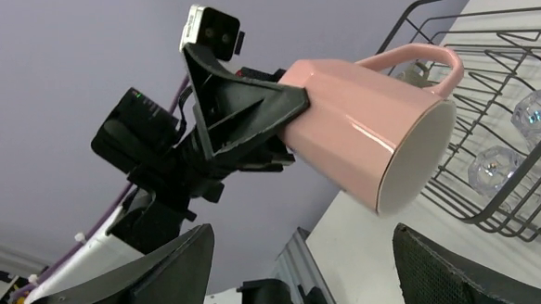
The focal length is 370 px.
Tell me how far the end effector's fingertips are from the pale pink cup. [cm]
8.0 cm
